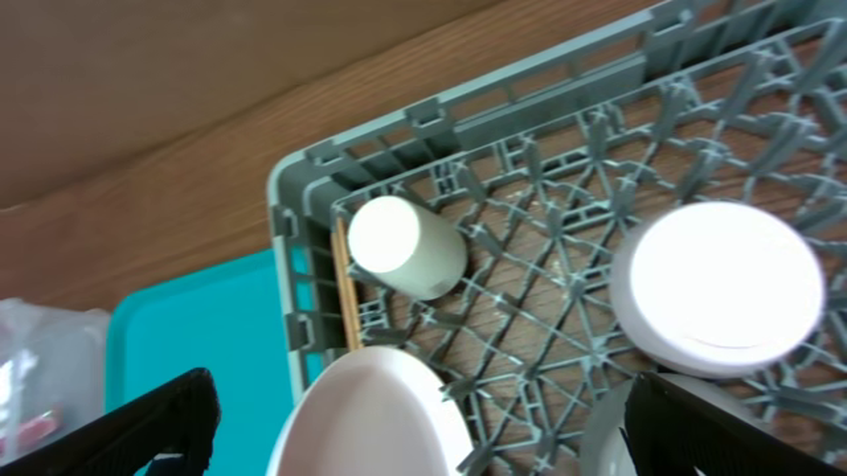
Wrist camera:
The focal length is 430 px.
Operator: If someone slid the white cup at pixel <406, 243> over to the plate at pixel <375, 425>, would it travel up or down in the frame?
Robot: down
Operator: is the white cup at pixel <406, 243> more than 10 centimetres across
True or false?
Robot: false
